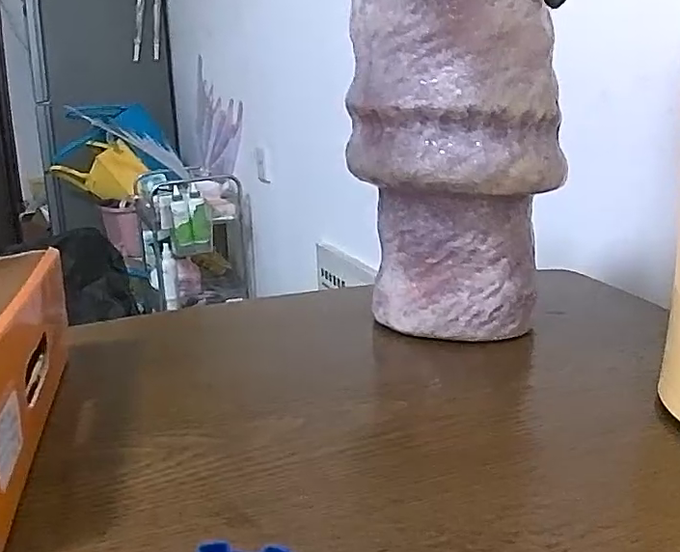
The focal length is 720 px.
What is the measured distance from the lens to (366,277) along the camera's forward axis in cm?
126.9

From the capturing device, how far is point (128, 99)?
110.96 inches

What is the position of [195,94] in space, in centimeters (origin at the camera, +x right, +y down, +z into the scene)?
(-48.7, -66.4, 248.2)

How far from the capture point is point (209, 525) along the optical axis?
24.9 cm

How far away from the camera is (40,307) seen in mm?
330

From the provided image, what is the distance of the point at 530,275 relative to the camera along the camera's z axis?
1.490 ft

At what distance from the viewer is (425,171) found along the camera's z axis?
405 millimetres

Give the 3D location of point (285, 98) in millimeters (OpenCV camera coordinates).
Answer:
(-110, -403, 1592)

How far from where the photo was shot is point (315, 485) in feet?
0.911

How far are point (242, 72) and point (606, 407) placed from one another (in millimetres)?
1683

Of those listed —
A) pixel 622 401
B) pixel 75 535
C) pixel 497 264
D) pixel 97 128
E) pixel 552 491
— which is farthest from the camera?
pixel 97 128

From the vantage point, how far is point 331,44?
51.52 inches

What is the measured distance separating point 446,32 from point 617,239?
0.376 m

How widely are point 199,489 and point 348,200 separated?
1.090m

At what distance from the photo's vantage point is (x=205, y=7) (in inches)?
84.70

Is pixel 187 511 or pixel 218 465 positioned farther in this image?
pixel 218 465

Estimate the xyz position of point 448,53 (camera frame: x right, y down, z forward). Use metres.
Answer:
(0.062, -0.127, 0.389)

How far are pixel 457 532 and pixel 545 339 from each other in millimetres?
234

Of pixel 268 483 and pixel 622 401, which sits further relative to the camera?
pixel 622 401

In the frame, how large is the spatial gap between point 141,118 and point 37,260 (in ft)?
7.097

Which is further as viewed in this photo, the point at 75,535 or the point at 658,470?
the point at 658,470

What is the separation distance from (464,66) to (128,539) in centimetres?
29.9

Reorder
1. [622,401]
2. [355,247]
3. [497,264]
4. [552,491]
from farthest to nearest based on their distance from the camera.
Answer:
[355,247], [497,264], [622,401], [552,491]
